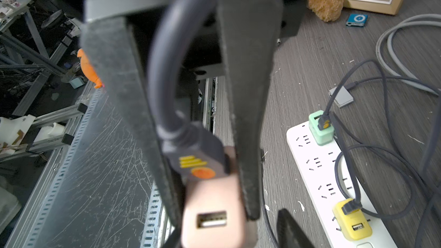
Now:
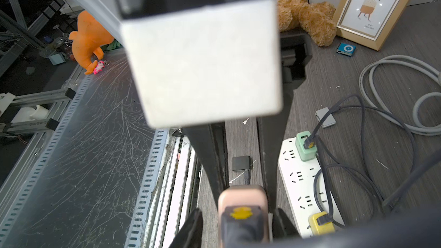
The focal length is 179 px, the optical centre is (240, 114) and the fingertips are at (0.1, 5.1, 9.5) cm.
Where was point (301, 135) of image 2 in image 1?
[314, 115]
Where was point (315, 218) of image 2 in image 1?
[340, 207]
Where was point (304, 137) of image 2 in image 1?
[317, 118]
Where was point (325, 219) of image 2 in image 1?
[352, 206]
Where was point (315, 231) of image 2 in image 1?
[342, 222]
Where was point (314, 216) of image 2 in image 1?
[338, 205]
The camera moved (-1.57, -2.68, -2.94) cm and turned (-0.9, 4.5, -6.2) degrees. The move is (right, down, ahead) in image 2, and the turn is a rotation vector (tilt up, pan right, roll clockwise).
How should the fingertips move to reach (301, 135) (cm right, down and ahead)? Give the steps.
In image 1: (314, 115)
Lens distortion: small, but non-square pixels can throw off triangulation
Estimated depth ≈ 33.4 cm
Right of the camera ≈ 11.5 cm
Down from the camera ≈ 3.6 cm
Offset = (right, down, depth) − fingertips = (11.5, 3.6, 33.4) − (0.1, 5.1, 9.5) = (11.4, -1.5, 23.9) cm
Would closing now pinch that exact spot? no
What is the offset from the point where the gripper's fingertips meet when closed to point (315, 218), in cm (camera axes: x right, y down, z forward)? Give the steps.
In image 1: (340, 207)
Lens distortion: small, but non-square pixels can throw off triangulation
Estimated depth ≈ 26.7 cm
Right of the camera ≈ 11.3 cm
Down from the camera ≈ 14.5 cm
Offset = (right, down, depth) − fingertips = (11.3, 14.5, 26.7) − (0.1, 5.1, 9.5) = (11.2, 9.4, 17.2) cm
Would closing now pinch that exact spot? no
